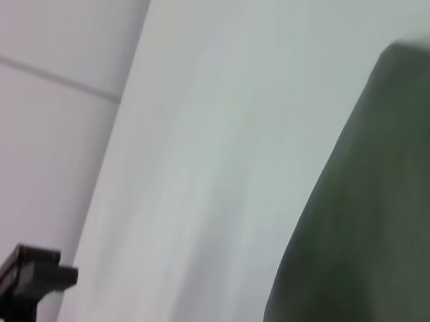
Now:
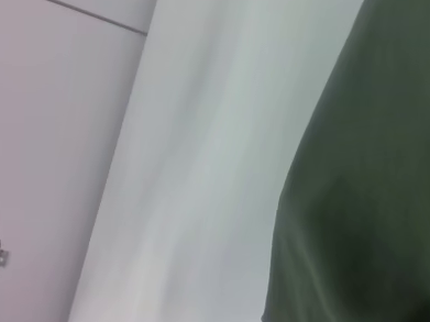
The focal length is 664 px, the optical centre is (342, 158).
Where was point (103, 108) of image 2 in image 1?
[73, 175]
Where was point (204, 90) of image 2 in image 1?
[180, 174]
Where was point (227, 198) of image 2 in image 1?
[204, 289]
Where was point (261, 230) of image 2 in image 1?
out of view
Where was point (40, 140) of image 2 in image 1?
[8, 208]
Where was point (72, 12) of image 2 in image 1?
[45, 82]
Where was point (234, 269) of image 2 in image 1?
out of view
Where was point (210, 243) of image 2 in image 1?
out of view
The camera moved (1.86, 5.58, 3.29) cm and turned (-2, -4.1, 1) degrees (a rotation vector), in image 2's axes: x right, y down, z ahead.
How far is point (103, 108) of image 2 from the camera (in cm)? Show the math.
Same point in image 1: (73, 175)
Lens distortion: small
Without the rotation = (73, 175) rotated by (2, 4.1, -1) degrees = (127, 156)
Shift in y = 156 − 108 = 48 px
Pixels from centre = 156 − 158 = -2 px
Depth = (focal length × move down − pixels from centre × move ahead) / shift = (664 × 5.58 − (-2) × 3.29) / 48 = (3705.12 − (-6.58)) / 48 = 3711.7 / 48 = 77.3 cm
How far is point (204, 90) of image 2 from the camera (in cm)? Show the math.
Same point in image 1: (180, 174)
Lens distortion: small
Without the rotation = (180, 174) rotated by (2, 4.1, -1) degrees = (230, 153)
Shift in y = 153 − 90 = 63 px
Pixels from centre = 153 − 158 = -5 px
Depth = (focal length × move down − pixels from centre × move ahead) / shift = (664 × 5.58 − (-5) × 3.29) / 63 = (3705.12 − (-16.45)) / 63 = 3721.57 / 63 = 59.1 cm
